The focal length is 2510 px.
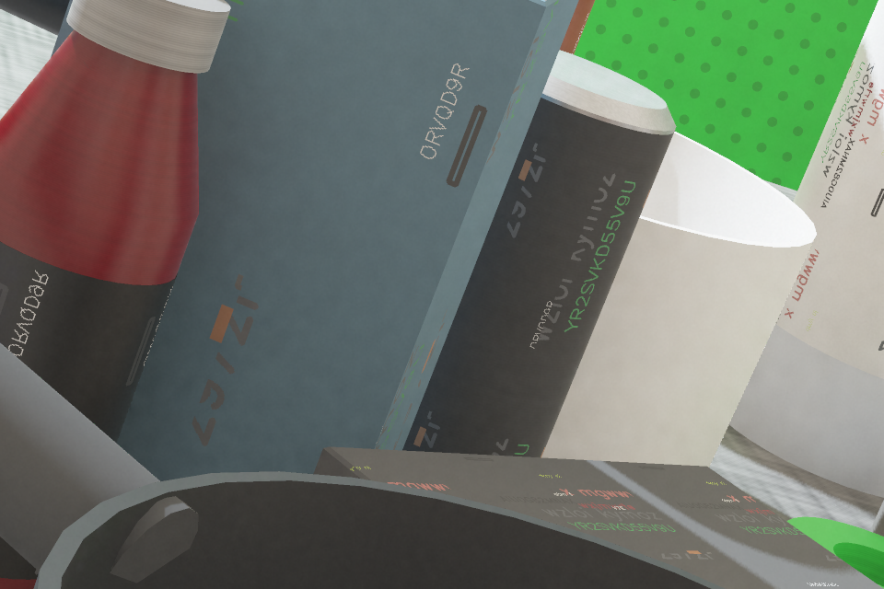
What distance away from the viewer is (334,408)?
21.12 inches

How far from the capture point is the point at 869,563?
2.422 feet

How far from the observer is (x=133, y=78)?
19.34 inches

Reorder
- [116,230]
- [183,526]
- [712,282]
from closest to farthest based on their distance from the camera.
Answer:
[183,526], [116,230], [712,282]

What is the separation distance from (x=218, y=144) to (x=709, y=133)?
8.569 feet

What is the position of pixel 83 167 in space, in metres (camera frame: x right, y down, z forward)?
(-0.070, -0.025, 0.489)

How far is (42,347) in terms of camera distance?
1.629 ft

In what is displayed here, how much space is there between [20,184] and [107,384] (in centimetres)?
4.5

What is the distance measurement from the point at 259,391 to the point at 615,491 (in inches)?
3.22

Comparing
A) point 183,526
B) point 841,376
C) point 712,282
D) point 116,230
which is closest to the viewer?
point 183,526

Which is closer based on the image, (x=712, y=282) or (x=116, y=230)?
(x=116, y=230)

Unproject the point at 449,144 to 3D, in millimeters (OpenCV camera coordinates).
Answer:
(2, -31, 520)

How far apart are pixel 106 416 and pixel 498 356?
0.125 meters

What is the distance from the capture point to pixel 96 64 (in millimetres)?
491

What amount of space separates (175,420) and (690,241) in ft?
0.625

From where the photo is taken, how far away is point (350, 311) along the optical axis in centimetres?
53.2

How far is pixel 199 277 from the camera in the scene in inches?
21.11

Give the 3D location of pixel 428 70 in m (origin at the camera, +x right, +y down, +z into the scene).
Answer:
(-0.003, -0.046, 0.518)

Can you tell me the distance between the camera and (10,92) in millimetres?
947

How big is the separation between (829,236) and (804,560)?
1.022 ft

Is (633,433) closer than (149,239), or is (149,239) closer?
(149,239)

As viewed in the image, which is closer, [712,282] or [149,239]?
[149,239]

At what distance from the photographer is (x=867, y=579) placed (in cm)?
56.0
